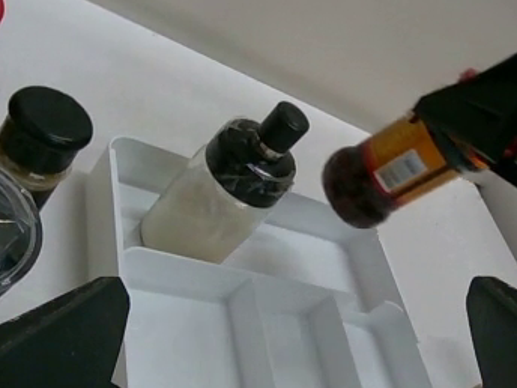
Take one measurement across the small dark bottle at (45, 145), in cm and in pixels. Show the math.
Real size: about 3.6 cm
Endpoints: (8, 115), (70, 164)
Size in the image = sqrt((70 - 8)^2 + (164 - 115)^2) = 79 px
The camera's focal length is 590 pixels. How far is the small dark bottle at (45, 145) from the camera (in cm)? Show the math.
Depth = focal length * real size / size in the image = 590 * 3.6 / 79 = 26.9 cm
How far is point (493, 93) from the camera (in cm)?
35.4
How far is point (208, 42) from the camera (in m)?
0.659
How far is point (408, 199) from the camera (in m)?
0.423
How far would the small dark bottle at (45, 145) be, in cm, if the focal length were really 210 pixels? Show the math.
Depth = focal length * real size / size in the image = 210 * 3.6 / 79 = 9.6 cm
